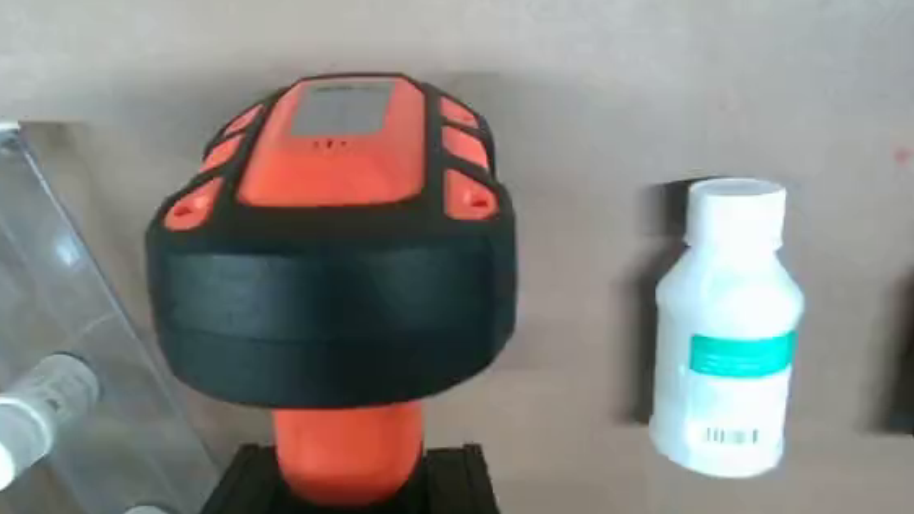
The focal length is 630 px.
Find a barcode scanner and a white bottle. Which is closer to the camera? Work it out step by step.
Barcode scanner: pixel (334, 249), depth: about 8.1 cm
White bottle: pixel (727, 324), depth: about 20.2 cm
Depths: 8.1 < 20.2
Closer to the camera: barcode scanner
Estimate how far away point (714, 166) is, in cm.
22.5
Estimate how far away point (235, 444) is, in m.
0.286
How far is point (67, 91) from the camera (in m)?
0.235
